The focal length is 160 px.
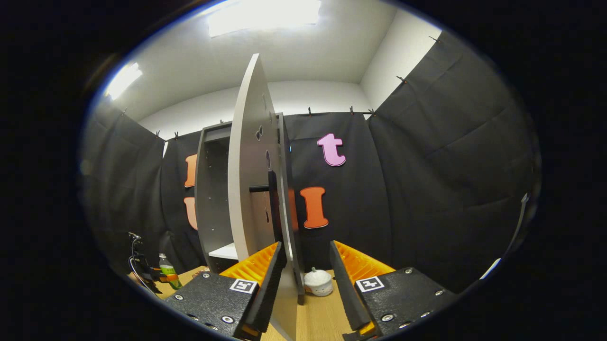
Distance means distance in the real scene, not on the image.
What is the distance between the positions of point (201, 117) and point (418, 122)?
239.3 centimetres

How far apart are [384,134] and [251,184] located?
3.572ft

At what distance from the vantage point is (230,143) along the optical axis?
0.154 m

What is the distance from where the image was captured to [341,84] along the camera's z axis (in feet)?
6.893

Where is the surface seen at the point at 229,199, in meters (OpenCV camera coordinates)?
(-0.078, 0.029, 0.143)

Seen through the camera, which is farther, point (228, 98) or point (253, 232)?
point (228, 98)

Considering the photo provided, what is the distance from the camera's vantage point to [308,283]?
459mm

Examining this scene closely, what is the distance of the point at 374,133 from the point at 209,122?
6.301 ft

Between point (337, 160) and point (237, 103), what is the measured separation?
0.953 m

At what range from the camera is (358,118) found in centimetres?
117.4

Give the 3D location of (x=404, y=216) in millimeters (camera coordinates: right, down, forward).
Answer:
(628, 302, 773)

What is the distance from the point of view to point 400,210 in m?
0.818

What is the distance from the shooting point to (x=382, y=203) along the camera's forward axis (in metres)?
0.908

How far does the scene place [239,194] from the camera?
0.144 meters

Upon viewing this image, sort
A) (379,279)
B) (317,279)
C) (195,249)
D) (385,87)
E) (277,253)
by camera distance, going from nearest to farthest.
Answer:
1. (379,279)
2. (277,253)
3. (317,279)
4. (195,249)
5. (385,87)

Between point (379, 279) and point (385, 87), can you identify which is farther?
point (385, 87)

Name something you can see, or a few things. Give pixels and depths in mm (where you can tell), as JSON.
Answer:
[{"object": "small white lidded pot", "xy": [318, 282], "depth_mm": 456}, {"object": "bottle", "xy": [166, 268]}]

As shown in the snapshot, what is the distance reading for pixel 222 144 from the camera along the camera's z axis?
25.19 inches
